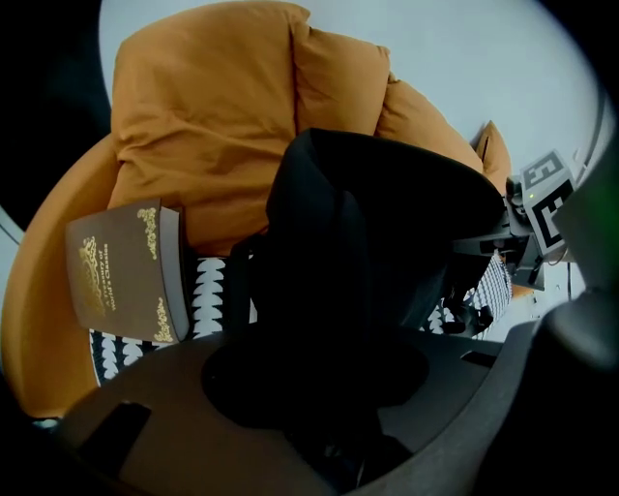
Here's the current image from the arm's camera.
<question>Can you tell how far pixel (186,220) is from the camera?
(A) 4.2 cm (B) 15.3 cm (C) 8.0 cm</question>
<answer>B</answer>
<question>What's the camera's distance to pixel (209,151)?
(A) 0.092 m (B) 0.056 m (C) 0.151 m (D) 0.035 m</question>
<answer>C</answer>
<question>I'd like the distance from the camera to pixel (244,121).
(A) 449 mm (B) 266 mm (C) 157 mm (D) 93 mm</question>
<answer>C</answer>
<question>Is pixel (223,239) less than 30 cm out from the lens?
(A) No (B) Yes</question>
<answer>B</answer>
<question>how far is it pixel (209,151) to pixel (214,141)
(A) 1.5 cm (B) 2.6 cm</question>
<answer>A</answer>
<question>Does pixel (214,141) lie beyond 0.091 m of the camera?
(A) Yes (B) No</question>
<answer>A</answer>
